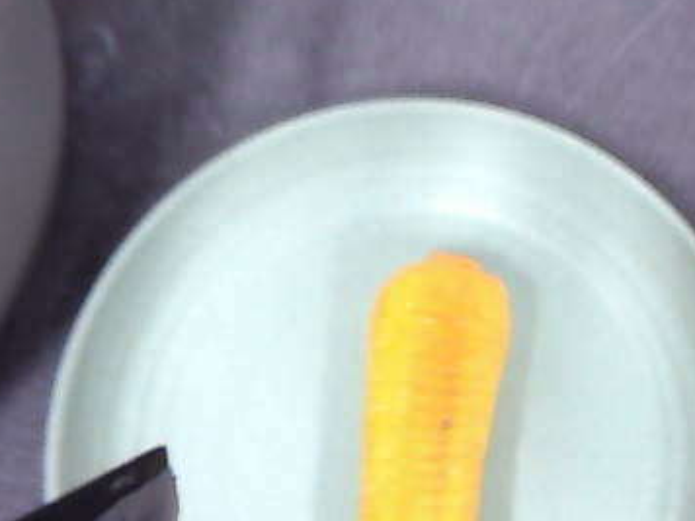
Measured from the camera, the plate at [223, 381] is 27 centimetres away.
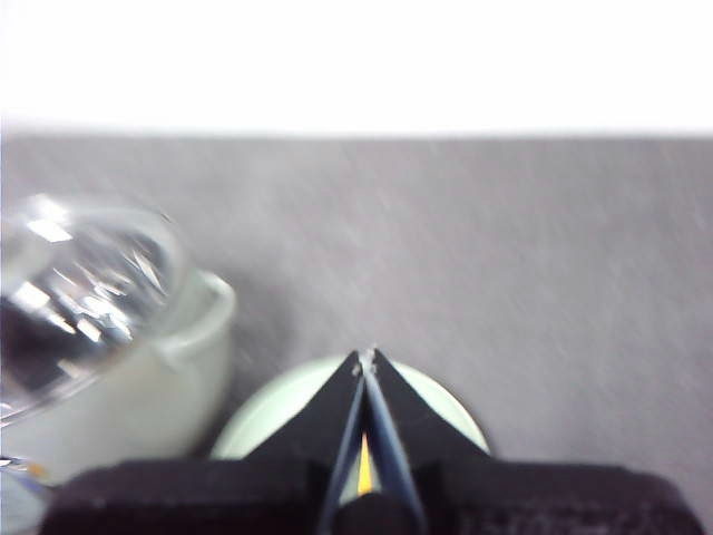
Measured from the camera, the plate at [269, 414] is 41 centimetres away.
